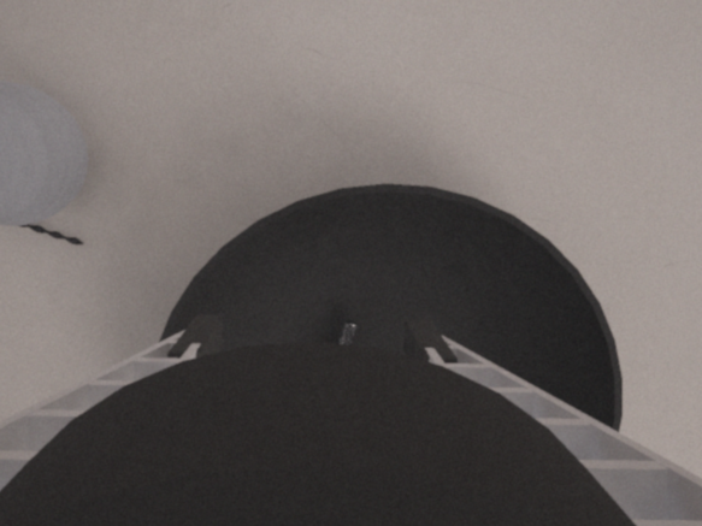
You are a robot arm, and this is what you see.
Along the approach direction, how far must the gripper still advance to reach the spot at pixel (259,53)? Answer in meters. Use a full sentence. Along the tool axis, the spot at pixel (259,53) sits beyond the tool tip by 0.070 m.
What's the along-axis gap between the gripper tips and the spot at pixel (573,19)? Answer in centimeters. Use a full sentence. To be level with the spot at pixel (573,19), the gripper must still advance 6.8 cm.
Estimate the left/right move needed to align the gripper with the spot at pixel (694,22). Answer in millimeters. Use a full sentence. Lining my fingers up with the spot at pixel (694,22) takes a sideways move of 165 mm to the right.
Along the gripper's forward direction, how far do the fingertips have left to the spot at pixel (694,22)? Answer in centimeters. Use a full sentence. To be level with the spot at pixel (694,22), the gripper must still advance 6.7 cm.
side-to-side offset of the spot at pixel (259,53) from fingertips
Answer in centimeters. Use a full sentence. The left/right gap between the gripper fingers and the spot at pixel (259,53) measures 2.4 cm to the left.
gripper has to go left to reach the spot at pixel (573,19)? Nope.
